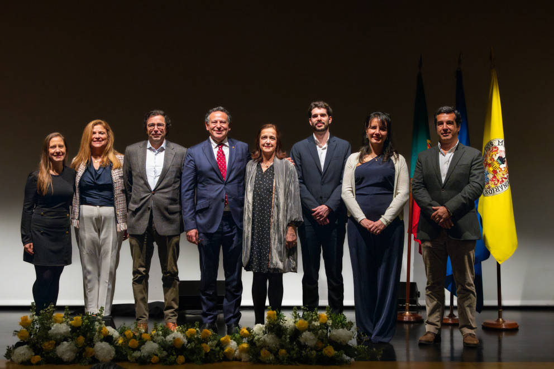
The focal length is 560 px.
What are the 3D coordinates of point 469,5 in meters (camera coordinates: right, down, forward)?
(2.03, -1.89, 5.91)

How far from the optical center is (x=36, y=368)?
10.4 ft

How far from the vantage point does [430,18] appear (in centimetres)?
595

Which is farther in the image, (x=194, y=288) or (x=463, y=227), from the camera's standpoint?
(x=194, y=288)

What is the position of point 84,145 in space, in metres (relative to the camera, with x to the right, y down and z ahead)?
(-1.48, -0.30, 4.31)

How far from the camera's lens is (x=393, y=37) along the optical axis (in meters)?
5.95

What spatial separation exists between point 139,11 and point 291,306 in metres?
3.50

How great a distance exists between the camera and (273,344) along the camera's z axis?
3.23m

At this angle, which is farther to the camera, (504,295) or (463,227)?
(504,295)

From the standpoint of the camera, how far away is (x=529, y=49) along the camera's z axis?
5879mm

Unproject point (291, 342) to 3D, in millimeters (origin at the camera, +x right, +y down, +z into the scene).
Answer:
(86, 921, 3266)

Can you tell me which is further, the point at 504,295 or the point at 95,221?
the point at 504,295

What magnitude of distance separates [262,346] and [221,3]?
3977mm

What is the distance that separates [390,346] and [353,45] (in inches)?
131

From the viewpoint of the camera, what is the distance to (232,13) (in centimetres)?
596

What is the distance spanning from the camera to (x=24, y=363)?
3.22 meters

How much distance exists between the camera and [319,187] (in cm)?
415

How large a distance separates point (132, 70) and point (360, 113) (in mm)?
2448

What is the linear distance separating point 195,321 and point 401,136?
2848mm

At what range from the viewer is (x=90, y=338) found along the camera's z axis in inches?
129

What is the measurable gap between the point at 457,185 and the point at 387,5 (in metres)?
2.82
